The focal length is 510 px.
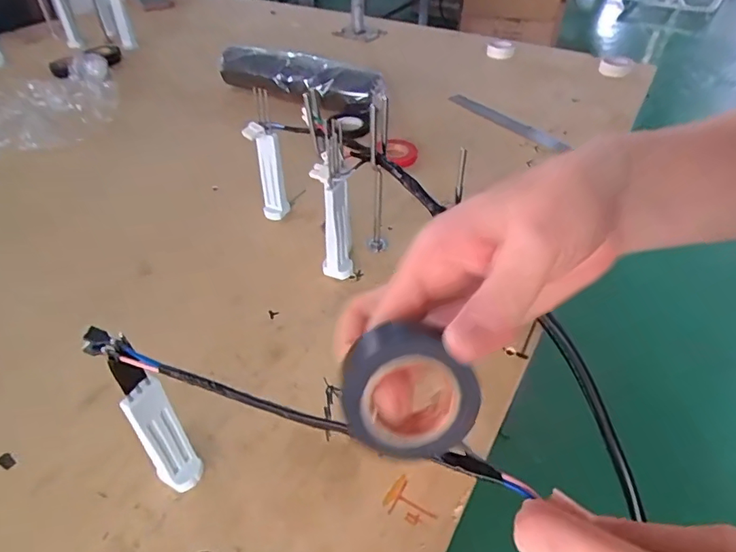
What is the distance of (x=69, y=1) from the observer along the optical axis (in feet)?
3.407

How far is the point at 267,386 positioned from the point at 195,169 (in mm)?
530

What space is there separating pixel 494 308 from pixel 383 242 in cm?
34.4

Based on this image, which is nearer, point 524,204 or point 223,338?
point 524,204

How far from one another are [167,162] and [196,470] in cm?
60.0

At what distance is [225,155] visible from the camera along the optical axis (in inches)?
32.91

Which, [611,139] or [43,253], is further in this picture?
[43,253]

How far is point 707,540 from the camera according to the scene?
175mm

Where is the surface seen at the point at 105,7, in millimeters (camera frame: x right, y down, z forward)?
(-550, -562, 1062)

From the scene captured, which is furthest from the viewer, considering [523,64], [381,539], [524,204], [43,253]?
[523,64]

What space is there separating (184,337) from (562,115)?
622 millimetres

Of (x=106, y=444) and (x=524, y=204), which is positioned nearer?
(x=524, y=204)

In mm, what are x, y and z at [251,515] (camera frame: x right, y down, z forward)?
(-75, 155, 328)

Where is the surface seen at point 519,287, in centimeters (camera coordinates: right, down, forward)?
(5.7, 0.4, 19.3)

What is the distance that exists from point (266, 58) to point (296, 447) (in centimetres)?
65.6

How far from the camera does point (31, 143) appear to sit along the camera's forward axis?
26.96 inches

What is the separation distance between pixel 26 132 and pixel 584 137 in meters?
0.758

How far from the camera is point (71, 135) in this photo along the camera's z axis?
0.718 m

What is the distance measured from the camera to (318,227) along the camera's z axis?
56.6cm

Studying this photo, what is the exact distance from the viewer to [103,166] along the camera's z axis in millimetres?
760

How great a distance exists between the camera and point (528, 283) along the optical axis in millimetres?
193

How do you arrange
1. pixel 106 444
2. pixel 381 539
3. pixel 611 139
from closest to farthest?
pixel 611 139, pixel 381 539, pixel 106 444

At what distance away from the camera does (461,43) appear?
3.516ft
